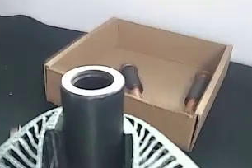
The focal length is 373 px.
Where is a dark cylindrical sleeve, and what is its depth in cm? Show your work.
Pixel: (92, 114)
Endpoints: (62, 126), (123, 130)
Span in the image = √((123 - 62)² + (130 - 126)²) = 61 px
Physical span ≈ 2.0 cm
Depth = focal length · physical span / span in the image = 373 · 2.0 / 61 = 12.2 cm
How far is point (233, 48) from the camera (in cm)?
48.0
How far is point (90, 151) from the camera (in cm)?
11.9
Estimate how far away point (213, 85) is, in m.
0.37
